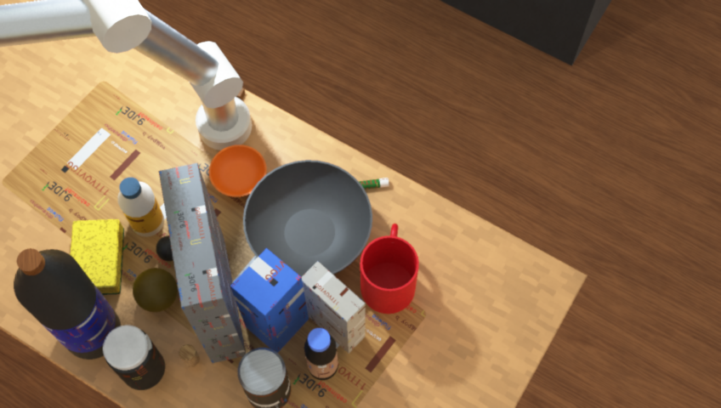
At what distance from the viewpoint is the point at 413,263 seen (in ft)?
4.840

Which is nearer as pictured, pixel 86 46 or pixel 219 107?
pixel 219 107

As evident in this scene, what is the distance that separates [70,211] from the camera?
1.588 m

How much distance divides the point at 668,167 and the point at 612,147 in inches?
5.89

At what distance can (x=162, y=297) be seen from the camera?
57.95 inches

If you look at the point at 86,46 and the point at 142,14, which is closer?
the point at 142,14

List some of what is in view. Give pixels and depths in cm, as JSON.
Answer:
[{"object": "box", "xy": [334, 307], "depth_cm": 135.2}, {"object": "battery", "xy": [375, 184], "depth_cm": 159.1}]

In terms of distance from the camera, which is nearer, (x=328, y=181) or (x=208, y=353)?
(x=208, y=353)

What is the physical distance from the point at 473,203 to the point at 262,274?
1258mm

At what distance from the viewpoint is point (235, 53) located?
2702mm

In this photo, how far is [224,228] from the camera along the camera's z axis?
1.575 meters

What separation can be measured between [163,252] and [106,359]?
21.7 cm

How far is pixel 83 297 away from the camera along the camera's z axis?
1315 millimetres

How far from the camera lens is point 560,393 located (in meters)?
2.329

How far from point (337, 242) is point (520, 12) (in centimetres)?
127.1

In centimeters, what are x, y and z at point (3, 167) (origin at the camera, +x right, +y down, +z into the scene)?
(-58.0, -5.9, 161.9)

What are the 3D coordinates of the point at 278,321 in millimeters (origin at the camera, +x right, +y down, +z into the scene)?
(-114, 164, 1387)

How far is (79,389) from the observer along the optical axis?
2336mm
